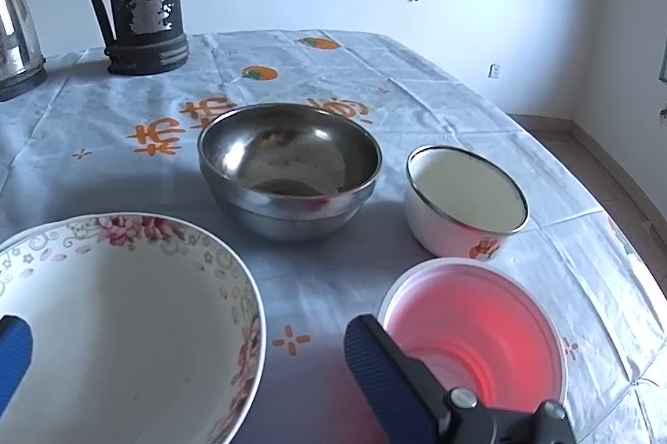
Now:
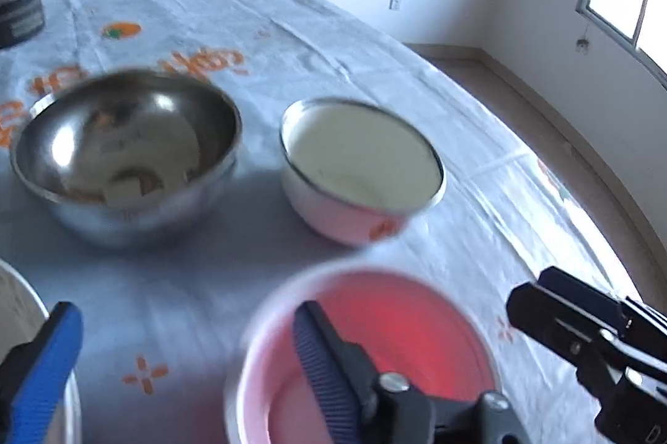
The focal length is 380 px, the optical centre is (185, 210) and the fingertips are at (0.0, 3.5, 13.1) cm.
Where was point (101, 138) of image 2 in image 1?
[266, 153]
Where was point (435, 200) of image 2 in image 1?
[521, 230]
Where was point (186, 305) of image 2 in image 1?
[327, 293]
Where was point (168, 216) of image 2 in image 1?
[324, 215]
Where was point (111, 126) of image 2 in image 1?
[277, 145]
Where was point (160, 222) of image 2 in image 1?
[317, 219]
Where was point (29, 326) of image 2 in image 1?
[221, 281]
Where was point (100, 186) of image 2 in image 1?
[267, 188]
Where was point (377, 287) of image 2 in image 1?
[479, 283]
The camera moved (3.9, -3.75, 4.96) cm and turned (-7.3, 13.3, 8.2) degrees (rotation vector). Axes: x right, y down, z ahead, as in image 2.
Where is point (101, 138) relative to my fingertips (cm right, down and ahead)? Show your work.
Same point in image 1: (266, 153)
Lens distortion: too large to triangulate
Depth ≈ 23.2 cm
Right of the camera ≈ -5.3 cm
Down from the camera ≈ -4.5 cm
From the fingertips = (right, down, depth) - fingertips = (-5.3, -4.5, 23.2) - (0.0, 3.5, 13.1) = (-5.3, -8.0, 10.1) cm
If I closed now, would that point be between the fingertips? no
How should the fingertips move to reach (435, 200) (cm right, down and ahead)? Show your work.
Same point in image 1: (521, 230)
Lens distortion: too large to triangulate
Depth ≈ 18.0 cm
Right of the camera ≈ 14.0 cm
Down from the camera ≈ -0.6 cm
From the fingertips = (right, down, depth) - fingertips = (14.0, -0.6, 18.0) - (0.0, 3.5, 13.1) = (14.0, -4.1, 4.9) cm
If I closed now, would that point be between the fingertips? no
